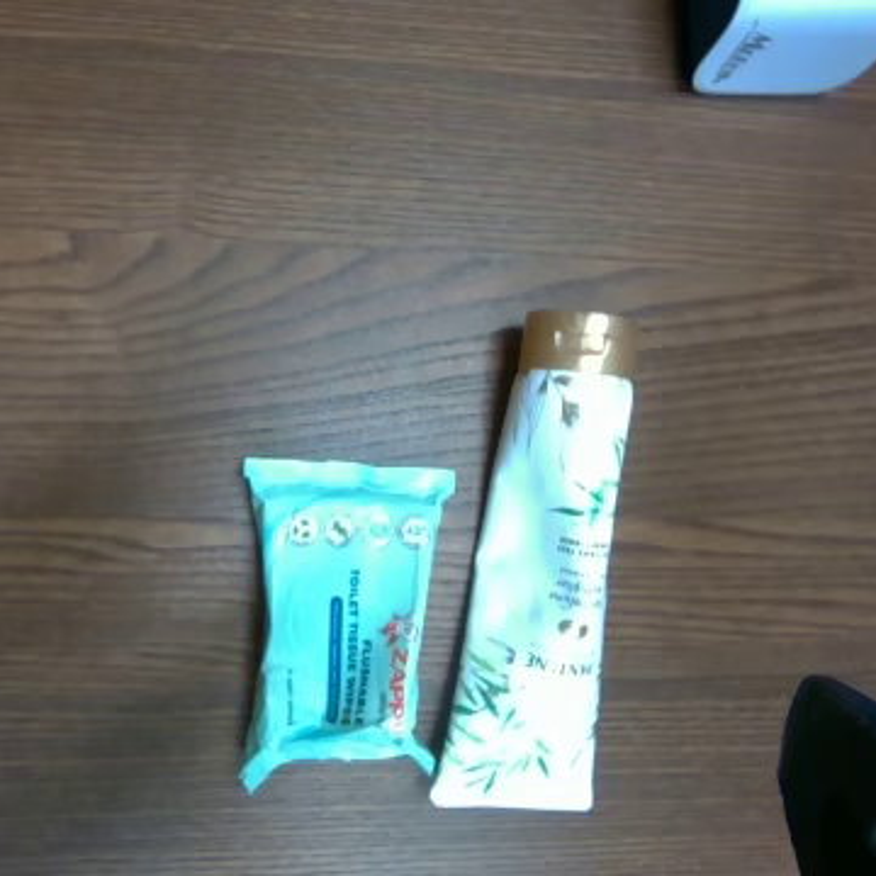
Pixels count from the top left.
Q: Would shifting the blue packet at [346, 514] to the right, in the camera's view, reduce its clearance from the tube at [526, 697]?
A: yes
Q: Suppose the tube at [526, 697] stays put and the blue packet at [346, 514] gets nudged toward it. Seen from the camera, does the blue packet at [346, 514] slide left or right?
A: right
